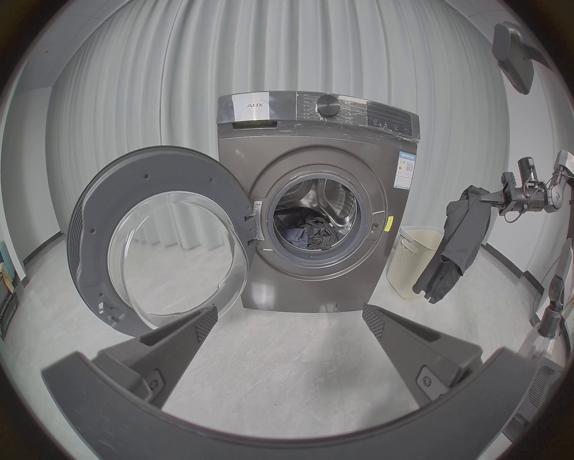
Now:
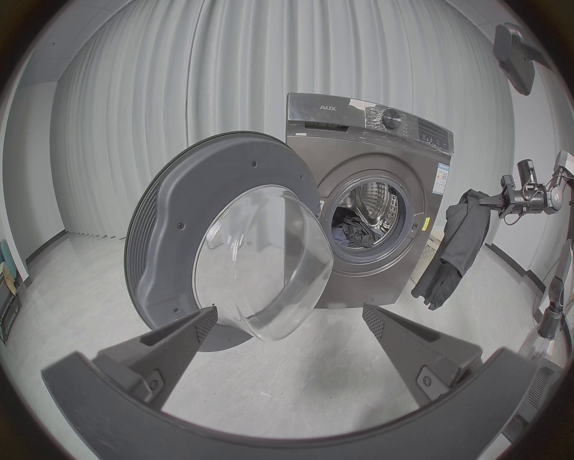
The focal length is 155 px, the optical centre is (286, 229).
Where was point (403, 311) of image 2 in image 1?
hidden
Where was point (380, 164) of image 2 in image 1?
[321, 158]
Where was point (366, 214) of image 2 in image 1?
[333, 214]
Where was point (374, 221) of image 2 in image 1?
[343, 221]
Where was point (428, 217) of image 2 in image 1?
[391, 216]
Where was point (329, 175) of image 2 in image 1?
[263, 175]
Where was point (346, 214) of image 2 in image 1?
[309, 214]
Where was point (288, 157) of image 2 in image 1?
[189, 163]
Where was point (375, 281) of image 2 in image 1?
[335, 285]
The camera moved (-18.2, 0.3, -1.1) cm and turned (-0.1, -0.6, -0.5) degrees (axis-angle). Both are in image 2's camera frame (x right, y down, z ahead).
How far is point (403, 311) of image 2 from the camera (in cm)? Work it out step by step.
Same point in image 1: hidden, so can't triangulate
Depth: about 64.2 cm
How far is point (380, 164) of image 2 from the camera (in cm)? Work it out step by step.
Same point in image 1: (321, 158)
Lens distortion: too large to triangulate
Depth: about 40.5 cm
